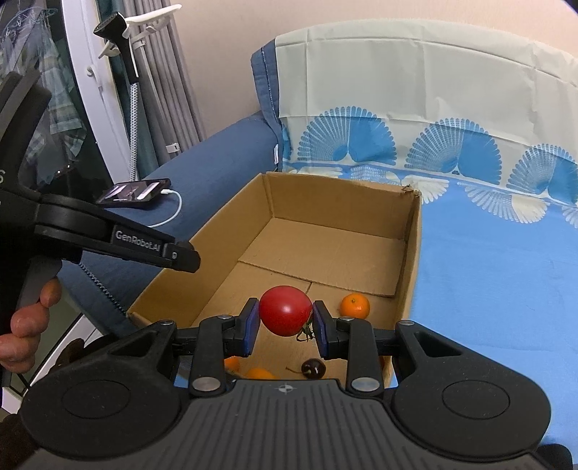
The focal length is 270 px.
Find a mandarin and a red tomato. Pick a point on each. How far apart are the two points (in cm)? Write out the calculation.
Mandarin: pixel (355, 306), depth ~ 32.8 cm
Red tomato: pixel (285, 315), depth ~ 13.0 cm
Offset across the image ~ 9.8 cm
Depth offset = 32.8 - 13.0 = 19.8 cm
Distance = sqrt(offset across the image**2 + depth offset**2) = sqrt(9.8**2 + 19.8**2) = 22.1 cm
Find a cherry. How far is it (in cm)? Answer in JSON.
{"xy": [313, 368], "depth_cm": 27.9}
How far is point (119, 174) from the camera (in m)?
1.018
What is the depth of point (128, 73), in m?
0.610
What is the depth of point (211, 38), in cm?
80.1
